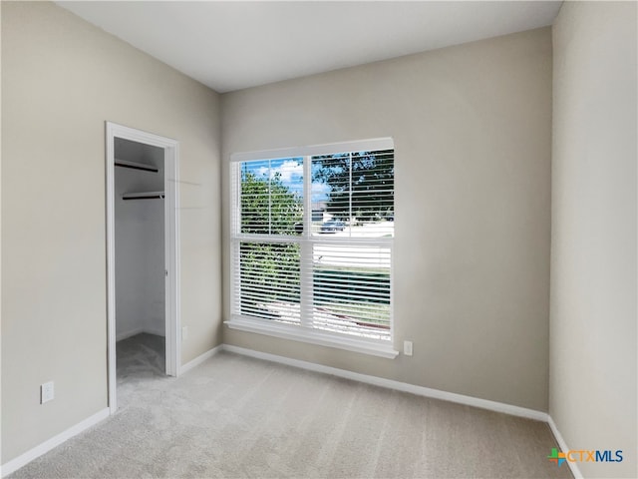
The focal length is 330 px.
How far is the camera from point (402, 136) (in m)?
2.62

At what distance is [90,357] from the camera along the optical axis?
223 cm

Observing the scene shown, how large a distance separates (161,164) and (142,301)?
1707 millimetres

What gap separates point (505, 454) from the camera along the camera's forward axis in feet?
6.29

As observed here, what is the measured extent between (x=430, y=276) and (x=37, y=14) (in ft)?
10.0

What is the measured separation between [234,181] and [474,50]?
2.39 meters

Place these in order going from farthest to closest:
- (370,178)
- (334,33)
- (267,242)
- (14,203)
(267,242) → (370,178) → (334,33) → (14,203)

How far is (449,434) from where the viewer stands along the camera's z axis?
6.89 ft

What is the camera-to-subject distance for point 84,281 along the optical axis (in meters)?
2.18

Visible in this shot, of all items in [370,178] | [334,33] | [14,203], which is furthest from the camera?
[370,178]

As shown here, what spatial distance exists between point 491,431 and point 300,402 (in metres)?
1.32

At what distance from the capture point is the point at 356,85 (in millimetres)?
2766

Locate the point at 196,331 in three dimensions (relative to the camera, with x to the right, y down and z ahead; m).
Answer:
(-1.19, 0.90, 3.16)

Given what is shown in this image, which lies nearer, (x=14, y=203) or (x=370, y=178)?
(x=14, y=203)

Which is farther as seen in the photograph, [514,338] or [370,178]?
[370,178]

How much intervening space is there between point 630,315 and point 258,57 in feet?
9.21

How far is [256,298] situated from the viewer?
11.0 ft

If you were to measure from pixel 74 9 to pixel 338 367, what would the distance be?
3.23 meters

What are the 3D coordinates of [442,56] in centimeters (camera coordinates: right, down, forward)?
(93, -138, 246)

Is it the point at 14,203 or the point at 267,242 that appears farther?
the point at 267,242

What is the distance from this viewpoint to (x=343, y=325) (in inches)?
115

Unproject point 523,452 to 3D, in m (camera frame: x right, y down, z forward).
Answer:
(1.21, 1.26, 1.93)

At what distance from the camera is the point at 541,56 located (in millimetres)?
2197
